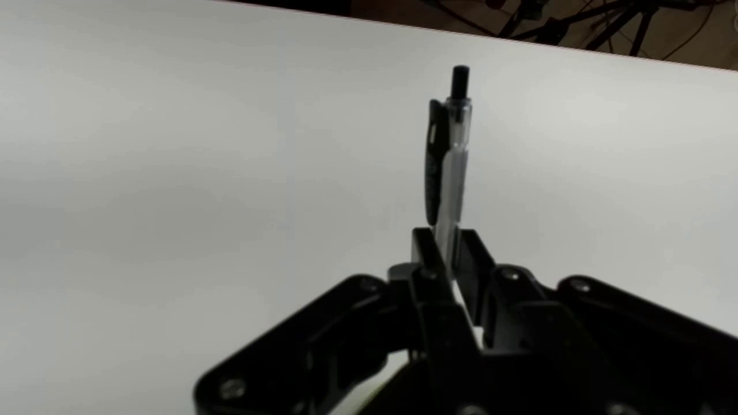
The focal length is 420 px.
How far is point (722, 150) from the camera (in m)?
0.438
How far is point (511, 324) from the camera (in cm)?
10.8
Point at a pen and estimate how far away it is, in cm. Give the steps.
Pixel: (450, 120)
Opposite edges: (425, 164), (465, 168)
Apparent size = sqrt((465 - 425)^2 + (168 - 164)^2) = 40 px
Actual size: about 1.6 cm
Distance from the camera = focal length * actual size / apparent size = 420 * 1.6 / 40 = 16.8 cm
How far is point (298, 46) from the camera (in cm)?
39.9
